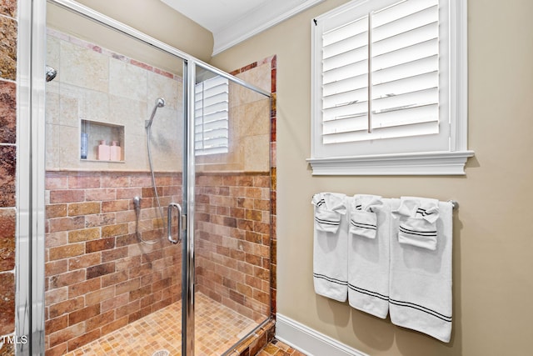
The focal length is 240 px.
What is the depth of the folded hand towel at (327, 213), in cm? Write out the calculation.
Endpoints: (328, 192), (328, 232)
Real size ≈ 23.1 cm
Size in the image = 232 - 192 = 40 px
Distance = focal length × real size / size in the image = 240 × 23.1 / 40 = 138.6 cm
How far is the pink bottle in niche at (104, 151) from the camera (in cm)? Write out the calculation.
Endpoints: (103, 140), (103, 161)
Real size ≈ 10.7 cm
Size in the image = 161 - 140 = 21 px
Distance = focal length × real size / size in the image = 240 × 10.7 / 21 = 122.3 cm
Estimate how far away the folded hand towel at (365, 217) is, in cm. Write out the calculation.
Endpoints: (366, 194), (366, 238)
Real size ≈ 22.4 cm
Size in the image = 238 - 194 = 44 px
Distance = focal length × real size / size in the image = 240 × 22.4 / 44 = 122.2 cm
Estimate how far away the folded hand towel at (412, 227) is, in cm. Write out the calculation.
Endpoints: (415, 197), (416, 247)
Real size ≈ 22.5 cm
Size in the image = √((416 - 415)² + (247 - 197)²) = 50 px
Distance = focal length × real size / size in the image = 240 × 22.5 / 50 = 108.0 cm
